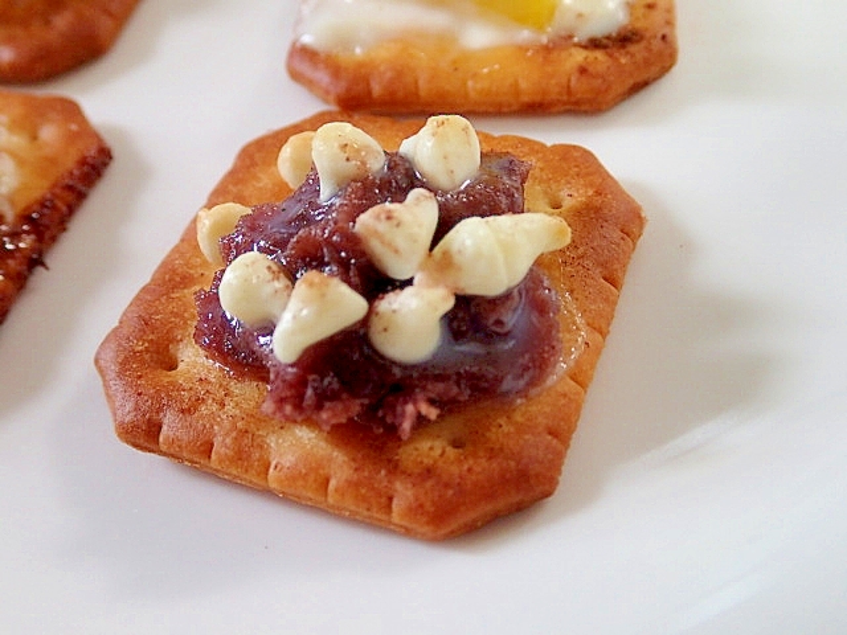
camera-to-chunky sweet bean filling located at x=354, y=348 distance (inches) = 6
